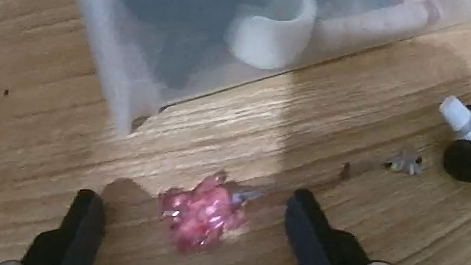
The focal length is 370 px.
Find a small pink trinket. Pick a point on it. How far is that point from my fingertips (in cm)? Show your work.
Where the fingertips would meet: pixel (195, 201), depth ≈ 13.1 cm
Small pink trinket: pixel (201, 213), depth ≈ 11.9 cm
Ahead = object depth - fingertip depth = 11.9 - 13.1 = -1.2 cm
Right of the fingertips ≈ 0.2 cm
Down from the fingertips ≈ 0.1 cm
Total distance = sqrt(ahead^2 + right^2 + down^2) = sqrt((-1.2)^2 + 0.2^2 + 0.1^2) = 1.2 cm
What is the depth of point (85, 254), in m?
0.094
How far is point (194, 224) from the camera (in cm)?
11.8
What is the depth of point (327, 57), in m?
0.164
